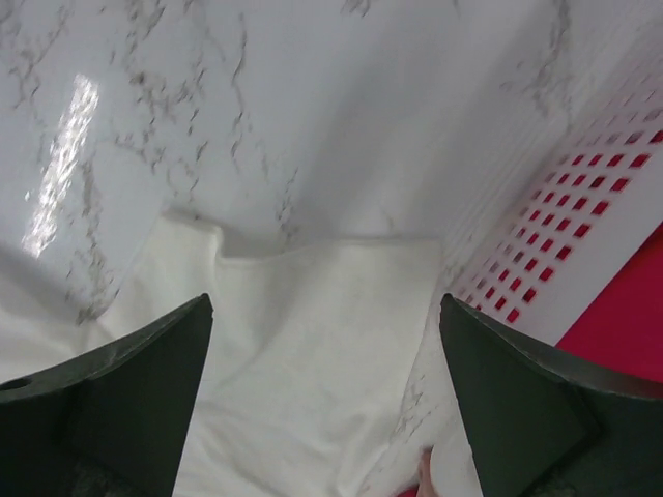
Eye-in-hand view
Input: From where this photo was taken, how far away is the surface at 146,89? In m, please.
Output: 0.18 m.
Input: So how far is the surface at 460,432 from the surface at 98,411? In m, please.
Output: 0.25 m.
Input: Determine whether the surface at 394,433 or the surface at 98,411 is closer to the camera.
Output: The surface at 98,411.
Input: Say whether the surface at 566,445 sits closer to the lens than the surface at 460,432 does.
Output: Yes.
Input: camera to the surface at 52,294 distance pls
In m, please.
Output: 0.21 m.
